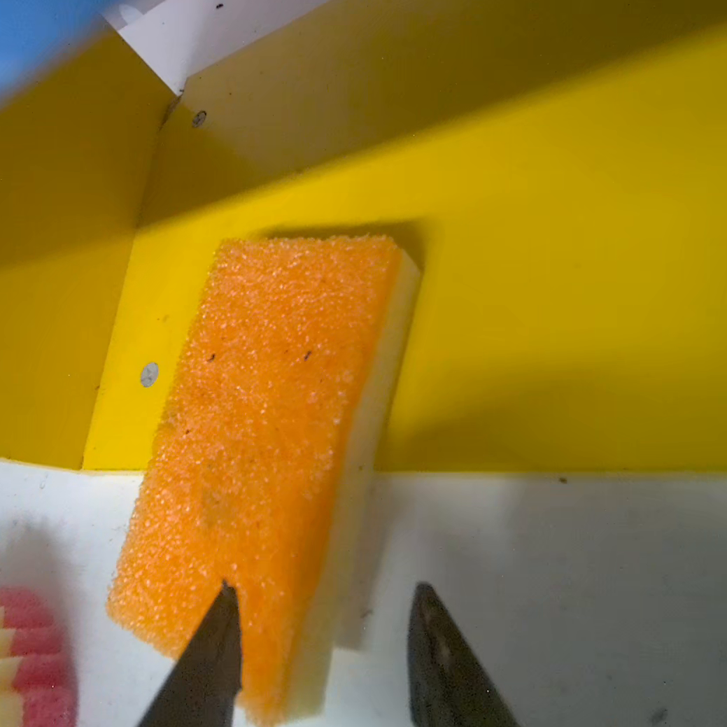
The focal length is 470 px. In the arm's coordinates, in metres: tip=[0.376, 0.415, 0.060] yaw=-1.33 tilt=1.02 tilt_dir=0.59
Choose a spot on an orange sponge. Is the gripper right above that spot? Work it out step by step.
Orange sponge: at (272, 448)
Spot straight below the gripper: (399, 601)
Error right in the picture ≈ -0.022 m
Error up in the picture ≈ 0.036 m
Picture right, in the arm's axes = (cos(yaw), sin(yaw)) = (cos(-1.33), sin(-1.33)) = (0.238, -0.971)
Picture up, in the arm's axes = (-sin(yaw), cos(yaw)) = (0.971, 0.238)
Move = error right × picture right + error up × picture up = -0.022 × (0.238, -0.971) + 0.036 × (0.971, 0.238) = (0.030, 0.030) m
Goal = tip + move = (0.376, 0.415) + (0.030, 0.030) = (0.406, 0.445) m
Length of the move = √(0.030² + 0.030²) = 0.042 m
Lined up (within 0.02 m)? 0.042 ≥ 0.02, so no
